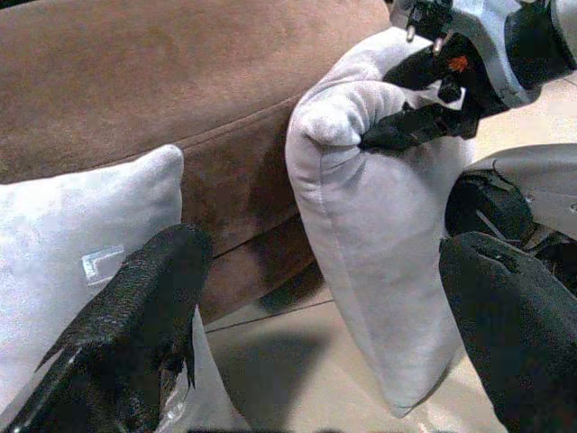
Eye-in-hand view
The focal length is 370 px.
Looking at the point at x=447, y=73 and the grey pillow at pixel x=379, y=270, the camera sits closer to the point at x=447, y=73.
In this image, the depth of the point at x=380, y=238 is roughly 12.1 in.
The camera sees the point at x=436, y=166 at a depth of 12.1 in.
